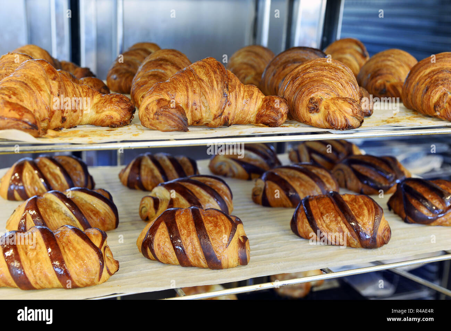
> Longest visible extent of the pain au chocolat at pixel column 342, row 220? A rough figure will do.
11 centimetres
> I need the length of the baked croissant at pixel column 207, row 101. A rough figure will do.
14 centimetres
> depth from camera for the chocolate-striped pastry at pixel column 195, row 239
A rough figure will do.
67 centimetres
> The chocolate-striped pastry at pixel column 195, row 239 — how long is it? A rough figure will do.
11 centimetres
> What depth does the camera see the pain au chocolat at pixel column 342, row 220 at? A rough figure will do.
74 centimetres
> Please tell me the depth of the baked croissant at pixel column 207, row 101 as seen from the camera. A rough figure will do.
65 centimetres
